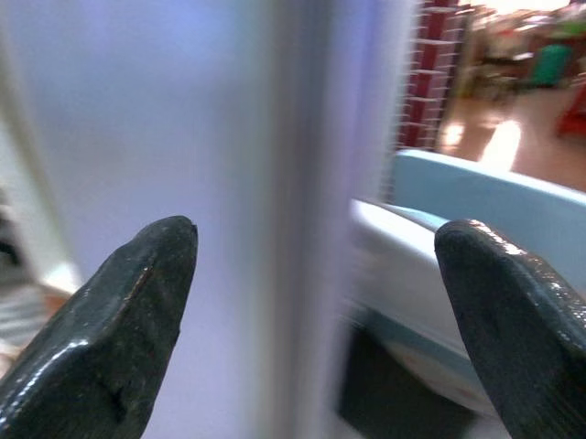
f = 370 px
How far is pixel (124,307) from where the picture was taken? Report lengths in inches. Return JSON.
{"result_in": 2.4}
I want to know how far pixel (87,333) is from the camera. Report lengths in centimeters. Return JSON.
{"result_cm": 5.6}
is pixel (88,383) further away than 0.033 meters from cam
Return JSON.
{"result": true}
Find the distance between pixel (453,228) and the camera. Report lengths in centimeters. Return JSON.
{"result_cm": 9.3}
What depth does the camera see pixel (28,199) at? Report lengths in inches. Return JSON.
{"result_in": 33.1}
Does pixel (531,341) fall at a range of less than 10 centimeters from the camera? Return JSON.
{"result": true}
